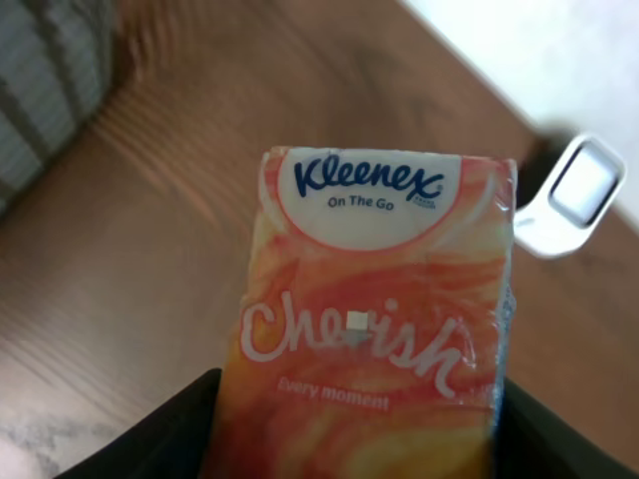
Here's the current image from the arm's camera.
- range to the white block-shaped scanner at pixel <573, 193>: 0.473 meters.
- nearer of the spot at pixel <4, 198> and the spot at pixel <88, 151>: The spot at pixel <4, 198>.
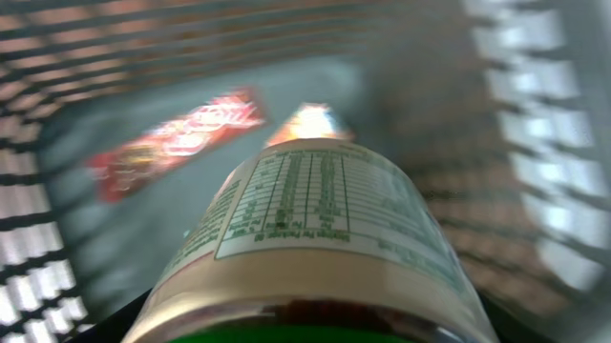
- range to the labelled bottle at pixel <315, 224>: 0.062 meters.
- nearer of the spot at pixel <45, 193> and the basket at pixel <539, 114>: The basket at pixel <539, 114>.
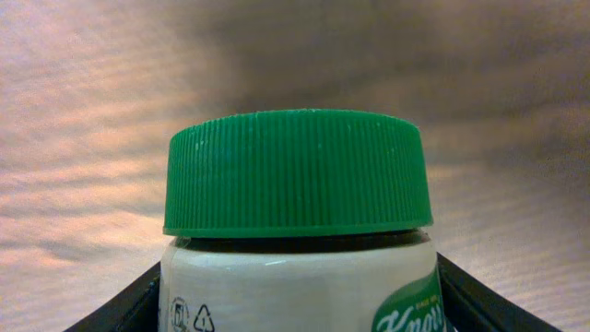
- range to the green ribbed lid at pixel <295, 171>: 0.059 meters.
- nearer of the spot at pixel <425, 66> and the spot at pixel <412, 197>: The spot at pixel <412, 197>.
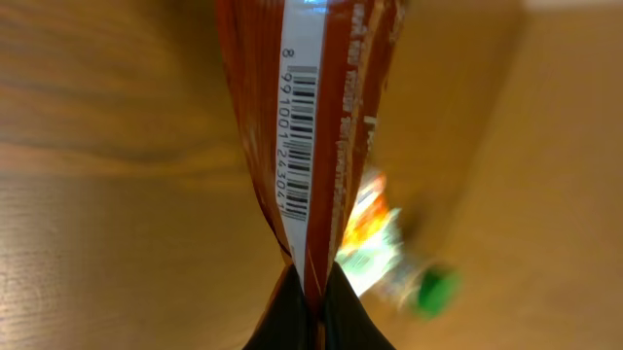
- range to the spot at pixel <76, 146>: 0.178 meters.
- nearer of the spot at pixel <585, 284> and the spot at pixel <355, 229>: The spot at pixel <355, 229>.
